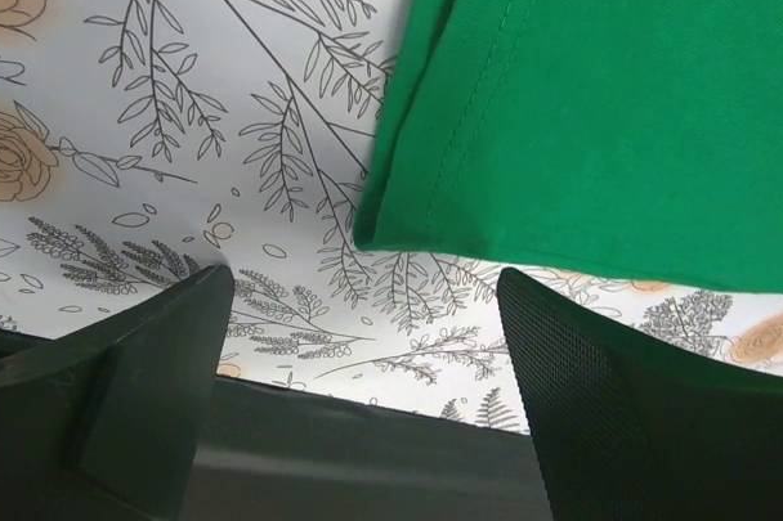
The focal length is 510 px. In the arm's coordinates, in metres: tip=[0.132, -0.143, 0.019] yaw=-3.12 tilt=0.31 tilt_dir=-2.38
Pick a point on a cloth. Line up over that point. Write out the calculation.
Cloth: at (587, 121)
Where the gripper would land: (354, 258)
Gap right in the image ≈ 0.063 m
Gap up in the image ≈ 0.043 m
Image right, in the arm's axes = (cos(yaw), sin(yaw)) = (cos(-3.12), sin(-3.12)) = (-1.000, -0.022)
Image up, in the arm's axes = (-sin(yaw), cos(yaw)) = (0.022, -1.000)
Move = gap right · image right + gap up · image up = 0.063 · (-1.000, -0.022) + 0.043 · (0.022, -1.000) = (-0.062, -0.044) m
Goal = tip + move = (0.132, -0.143) + (-0.062, -0.044) = (0.070, -0.187) m
Distance to move = √((-0.062)² + (-0.044)²) = 0.076 m
Lined up before moving (within 0.02 m)? 0.076 ≥ 0.02, so no
